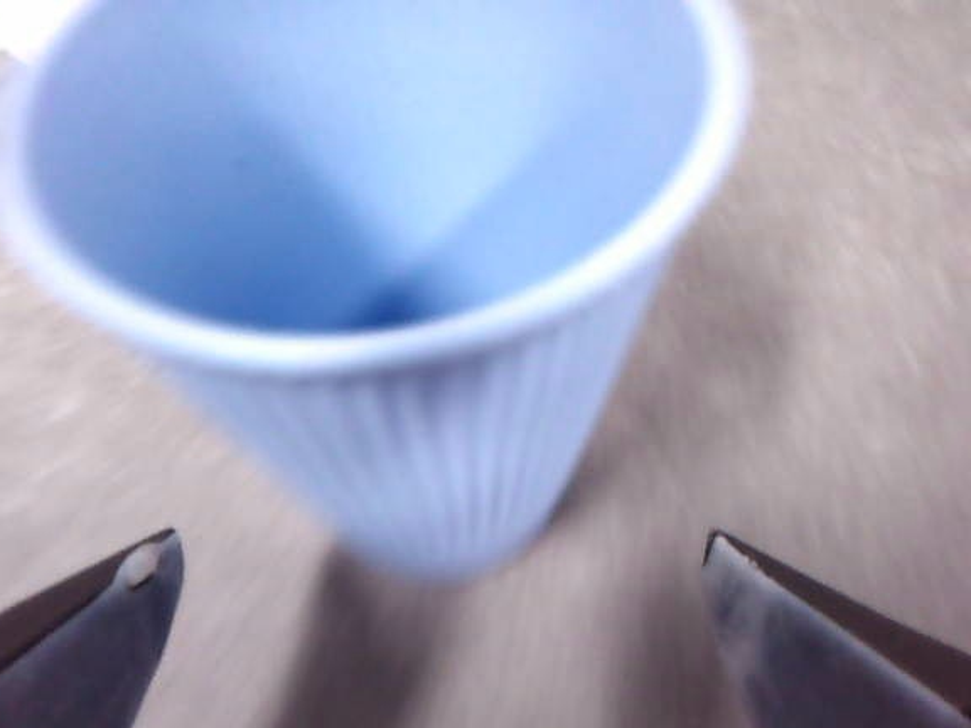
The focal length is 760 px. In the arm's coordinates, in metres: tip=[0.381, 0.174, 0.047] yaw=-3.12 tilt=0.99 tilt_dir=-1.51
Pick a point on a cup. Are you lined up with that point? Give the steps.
Cup: pixel (381, 270)
Going straight down, the gripper lands at: (444, 548)
Gap right in the picture ~ -0.011 m
Gap up in the picture ~ 0.046 m
Picture right, in the arm's axes = (cos(yaw), sin(yaw)) = (cos(-3.12), sin(-3.12)) = (-1.000, -0.022)
Picture up, in the arm's axes = (-sin(yaw), cos(yaw)) = (0.022, -1.000)
Move = gap right * picture right + gap up * picture up = -0.011 * (-1.000, -0.022) + 0.046 * (0.022, -1.000) = (0.012, -0.046) m
New position = tip + move = (0.381, 0.174) + (0.012, -0.046) = (0.393, 0.128) m
Distance to move = sqrt(0.012**2 + (-0.046)**2) = 0.048 m
Lined up (within 0.02 m)? 0.048 >= 0.02, so no
